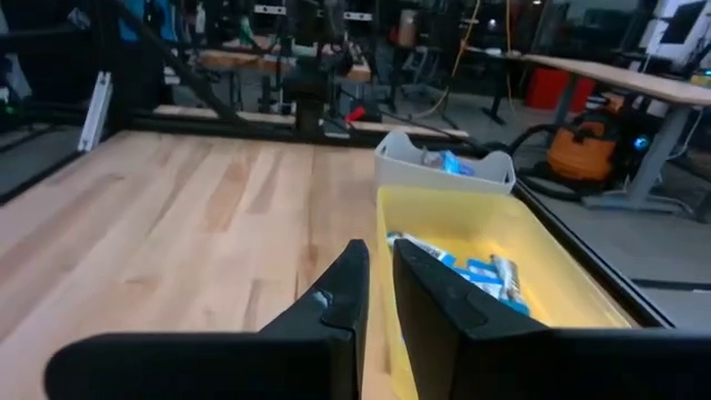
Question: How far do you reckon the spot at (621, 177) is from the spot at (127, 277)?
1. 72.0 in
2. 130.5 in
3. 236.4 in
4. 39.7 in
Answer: 2. 130.5 in

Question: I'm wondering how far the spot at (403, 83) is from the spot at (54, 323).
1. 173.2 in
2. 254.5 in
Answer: 1. 173.2 in

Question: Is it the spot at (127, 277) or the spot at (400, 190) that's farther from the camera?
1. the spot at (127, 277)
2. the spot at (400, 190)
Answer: 2. the spot at (400, 190)

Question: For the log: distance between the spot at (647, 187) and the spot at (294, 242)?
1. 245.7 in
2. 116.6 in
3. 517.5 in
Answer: 2. 116.6 in

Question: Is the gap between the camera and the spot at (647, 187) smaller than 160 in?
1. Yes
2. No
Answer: 1. Yes

